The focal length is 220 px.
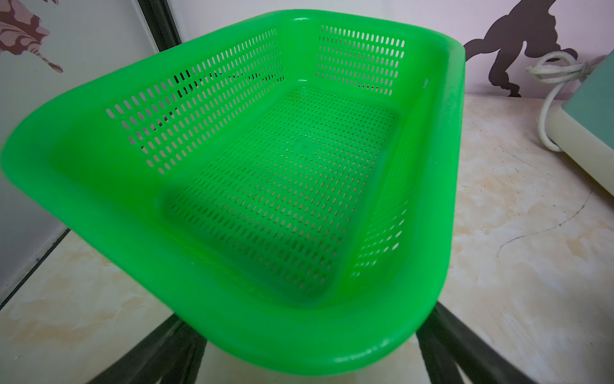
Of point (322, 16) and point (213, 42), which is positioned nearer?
point (213, 42)

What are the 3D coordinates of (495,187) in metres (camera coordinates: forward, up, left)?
(0.235, 0.005, -0.208)

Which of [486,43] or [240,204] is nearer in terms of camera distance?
[240,204]

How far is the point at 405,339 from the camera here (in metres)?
0.06

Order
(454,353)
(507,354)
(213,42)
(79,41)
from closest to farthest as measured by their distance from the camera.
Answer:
(454,353), (507,354), (213,42), (79,41)

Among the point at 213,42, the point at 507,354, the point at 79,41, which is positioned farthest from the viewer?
the point at 79,41

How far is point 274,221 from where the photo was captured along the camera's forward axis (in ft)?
0.65

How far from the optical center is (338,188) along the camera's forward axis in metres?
0.22

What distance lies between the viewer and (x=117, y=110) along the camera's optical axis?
0.540 feet

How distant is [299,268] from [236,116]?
191mm

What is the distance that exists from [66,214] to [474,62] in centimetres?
53.4

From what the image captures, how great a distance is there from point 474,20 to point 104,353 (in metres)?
0.56

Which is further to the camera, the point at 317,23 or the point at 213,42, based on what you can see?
the point at 317,23

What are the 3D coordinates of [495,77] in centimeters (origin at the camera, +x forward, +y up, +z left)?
(38.0, 19.7, -34.5)

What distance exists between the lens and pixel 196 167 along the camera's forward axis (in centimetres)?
23.1

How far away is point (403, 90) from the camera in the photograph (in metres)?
0.28

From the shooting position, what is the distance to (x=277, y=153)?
250 mm

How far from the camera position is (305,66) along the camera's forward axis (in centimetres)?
32.9

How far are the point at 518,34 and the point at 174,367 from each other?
0.56 m

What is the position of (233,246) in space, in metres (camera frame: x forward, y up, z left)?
(0.182, -0.042, 0.061)

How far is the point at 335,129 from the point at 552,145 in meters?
0.28

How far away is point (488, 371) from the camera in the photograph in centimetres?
6.3
